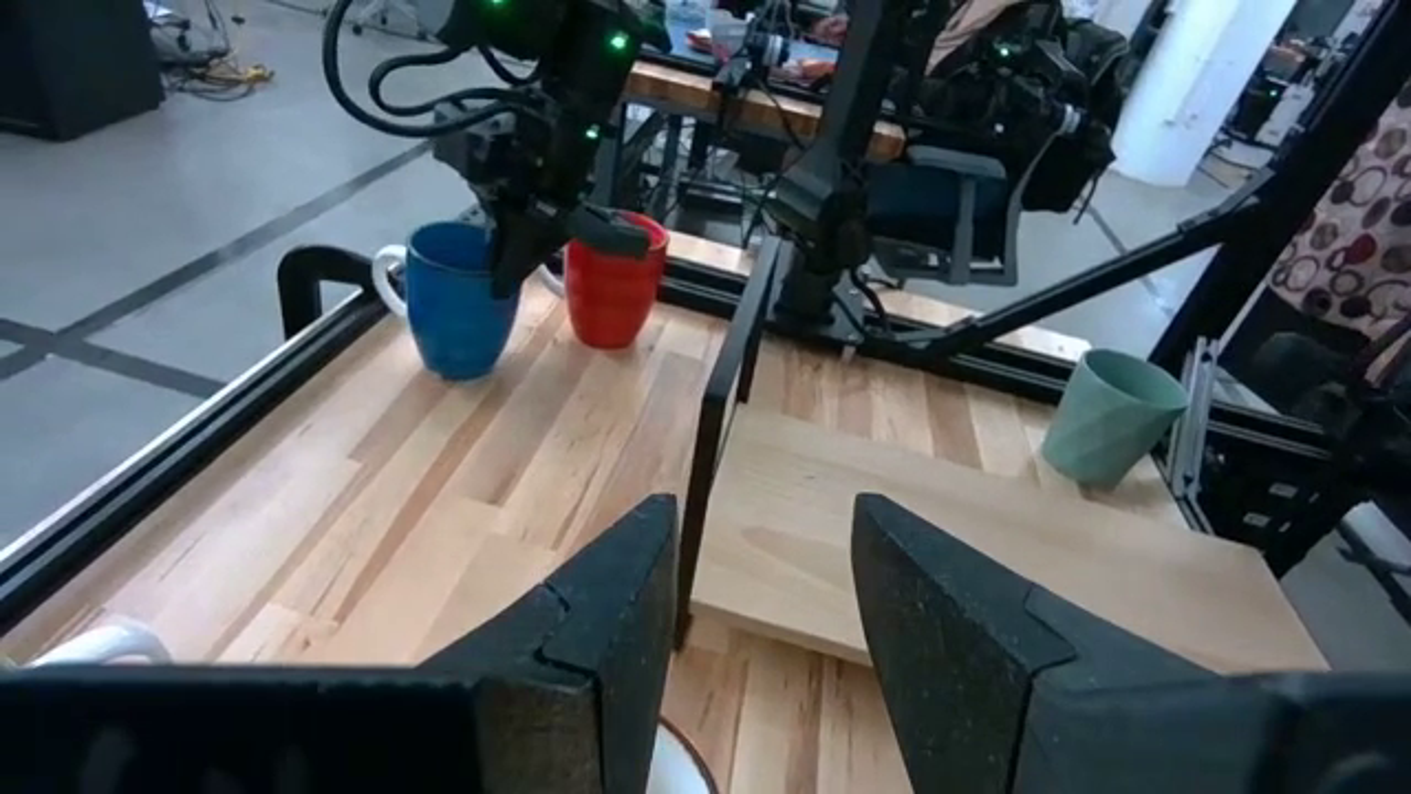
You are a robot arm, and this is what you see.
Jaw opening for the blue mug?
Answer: About 8.3 centimetres.
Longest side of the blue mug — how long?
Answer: About 12.7 centimetres.
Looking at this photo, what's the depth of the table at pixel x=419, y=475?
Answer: About 48.6 centimetres.
